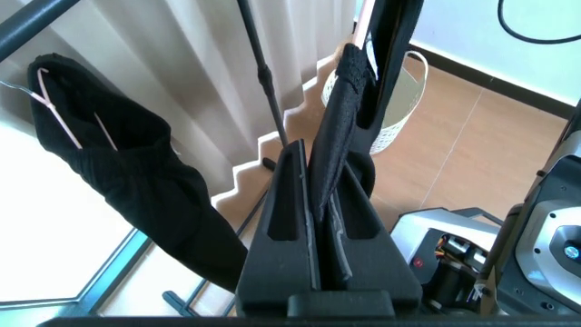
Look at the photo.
Give me the depth of the spot at x=397, y=184.
137.1 cm

Tell me which of the spot at x=490, y=111 and the spot at x=453, y=241 is more distant from the lens.
the spot at x=490, y=111

Need to know if the spot at x=211, y=302 is further from the camera than the spot at x=553, y=186.
yes

Tell me the distance from the viewpoint to the spot at x=187, y=117.
92.1 cm

